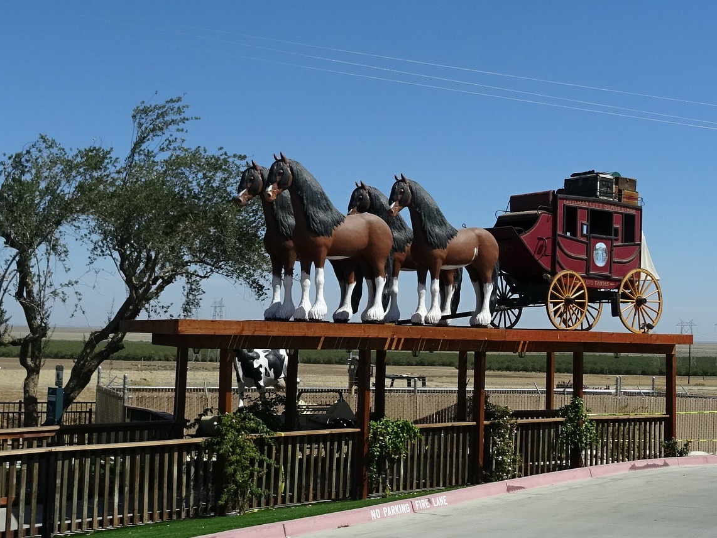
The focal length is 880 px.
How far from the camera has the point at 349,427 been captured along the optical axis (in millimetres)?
14533

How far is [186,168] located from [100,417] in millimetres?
7855

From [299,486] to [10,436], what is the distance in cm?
423

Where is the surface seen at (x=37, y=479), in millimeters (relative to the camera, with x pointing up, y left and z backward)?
(-2514, 3840, -10535)

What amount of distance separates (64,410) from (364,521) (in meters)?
11.2

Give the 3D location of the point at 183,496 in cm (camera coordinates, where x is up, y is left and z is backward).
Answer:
(-300, 231, -1163)

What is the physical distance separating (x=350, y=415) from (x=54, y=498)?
6290 mm

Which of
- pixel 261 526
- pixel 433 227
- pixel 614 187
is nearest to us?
pixel 261 526

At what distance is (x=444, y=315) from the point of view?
16190 millimetres

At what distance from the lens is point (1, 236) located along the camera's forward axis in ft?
67.1

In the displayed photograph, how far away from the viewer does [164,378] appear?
6000cm

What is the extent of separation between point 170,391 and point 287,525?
18272mm

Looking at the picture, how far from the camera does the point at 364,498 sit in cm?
1326

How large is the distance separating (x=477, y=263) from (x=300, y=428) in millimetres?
4379

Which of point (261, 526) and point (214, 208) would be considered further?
point (214, 208)

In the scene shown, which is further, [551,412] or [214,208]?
[214,208]

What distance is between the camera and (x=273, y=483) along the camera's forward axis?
12371 mm

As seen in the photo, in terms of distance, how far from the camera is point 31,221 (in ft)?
66.3

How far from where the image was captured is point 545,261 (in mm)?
16953

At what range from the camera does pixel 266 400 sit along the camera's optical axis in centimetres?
1469

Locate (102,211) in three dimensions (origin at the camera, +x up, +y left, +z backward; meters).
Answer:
(1.34, 5.96, -20.48)

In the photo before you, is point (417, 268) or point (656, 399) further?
point (656, 399)

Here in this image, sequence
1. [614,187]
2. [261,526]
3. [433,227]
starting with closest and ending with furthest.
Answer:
[261,526]
[433,227]
[614,187]
